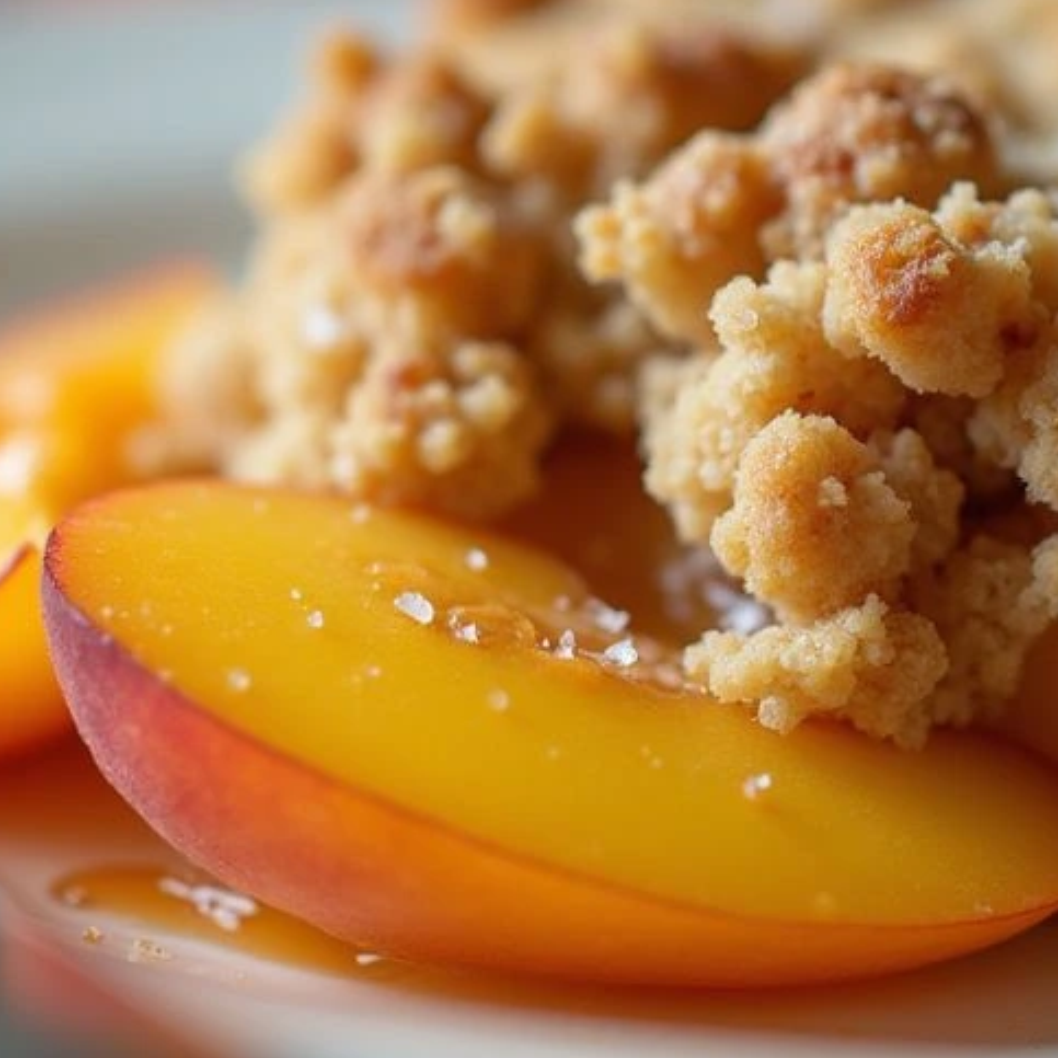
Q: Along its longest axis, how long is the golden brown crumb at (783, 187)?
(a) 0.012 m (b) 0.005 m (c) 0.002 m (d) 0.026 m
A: (d) 0.026 m
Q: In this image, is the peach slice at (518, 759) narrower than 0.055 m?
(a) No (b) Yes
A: (b) Yes
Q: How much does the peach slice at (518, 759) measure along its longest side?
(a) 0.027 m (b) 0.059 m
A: (b) 0.059 m
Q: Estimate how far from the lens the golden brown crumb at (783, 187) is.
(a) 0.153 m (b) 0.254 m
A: (b) 0.254 m
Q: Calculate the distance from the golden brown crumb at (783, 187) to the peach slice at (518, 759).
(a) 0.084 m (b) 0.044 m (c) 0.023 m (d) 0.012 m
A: (b) 0.044 m
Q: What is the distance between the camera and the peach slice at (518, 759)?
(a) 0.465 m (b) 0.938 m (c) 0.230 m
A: (c) 0.230 m
